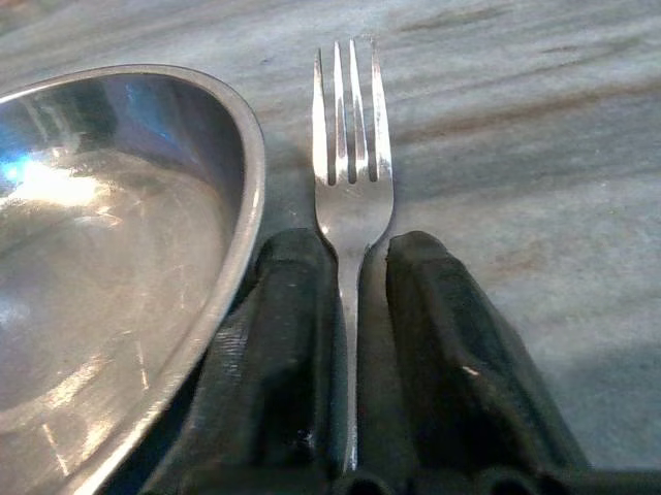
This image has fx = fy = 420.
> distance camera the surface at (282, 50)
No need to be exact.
19 centimeters
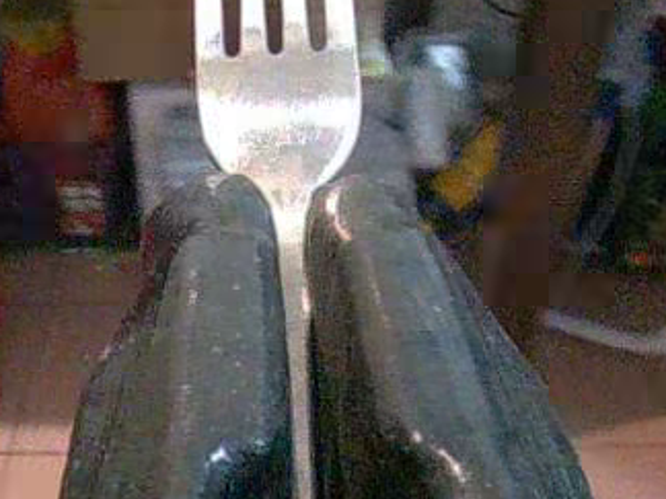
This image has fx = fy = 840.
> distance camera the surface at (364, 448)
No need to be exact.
6 centimeters
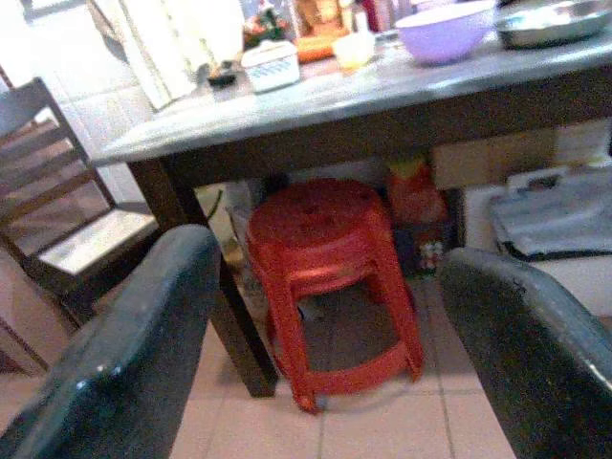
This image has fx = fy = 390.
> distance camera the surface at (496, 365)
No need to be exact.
8 centimeters
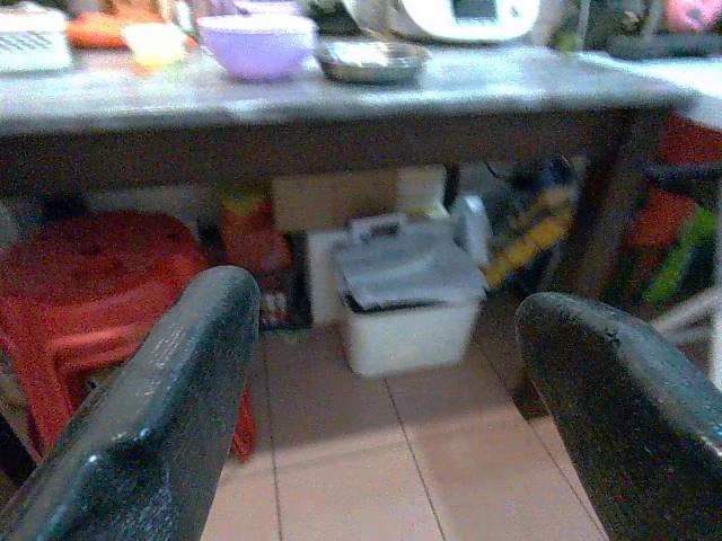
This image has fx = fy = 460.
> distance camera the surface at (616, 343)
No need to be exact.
7 centimeters
